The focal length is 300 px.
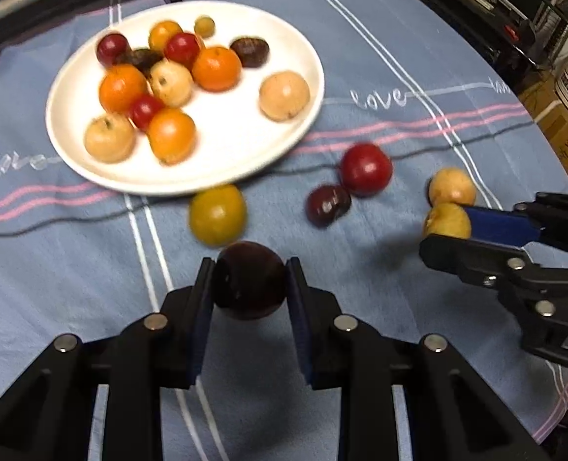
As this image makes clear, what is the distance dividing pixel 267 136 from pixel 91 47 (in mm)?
216

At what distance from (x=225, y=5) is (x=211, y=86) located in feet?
0.423

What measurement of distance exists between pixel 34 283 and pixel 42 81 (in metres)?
0.232

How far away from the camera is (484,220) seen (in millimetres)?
135

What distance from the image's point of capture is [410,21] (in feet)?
1.144

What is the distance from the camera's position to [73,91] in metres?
0.212

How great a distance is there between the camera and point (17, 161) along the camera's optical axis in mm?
187

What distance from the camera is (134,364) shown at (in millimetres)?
62

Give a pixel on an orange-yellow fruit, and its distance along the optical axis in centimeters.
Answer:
[450,185], 22.2 centimeters

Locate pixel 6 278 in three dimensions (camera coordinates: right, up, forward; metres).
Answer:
(-0.210, -0.048, 0.158)

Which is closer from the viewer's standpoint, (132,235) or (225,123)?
(132,235)

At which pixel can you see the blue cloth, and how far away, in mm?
(3, 269), 160 mm

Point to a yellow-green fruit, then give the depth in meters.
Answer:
(217, 214), 0.181 meters

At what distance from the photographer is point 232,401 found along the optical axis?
0.167 metres

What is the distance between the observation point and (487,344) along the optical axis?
7.87 inches

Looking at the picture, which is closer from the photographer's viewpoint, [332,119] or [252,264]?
[252,264]

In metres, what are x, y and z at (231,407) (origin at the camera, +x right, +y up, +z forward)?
(-0.029, -0.113, 0.166)

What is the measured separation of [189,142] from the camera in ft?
0.674

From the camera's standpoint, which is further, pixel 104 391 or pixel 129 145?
pixel 129 145

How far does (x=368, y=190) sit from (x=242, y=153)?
3.92 inches

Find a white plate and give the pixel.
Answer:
(249, 151)

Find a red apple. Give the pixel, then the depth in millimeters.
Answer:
(365, 170), 209 millimeters

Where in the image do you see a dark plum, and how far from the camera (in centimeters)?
[249,280], 11.2 centimeters
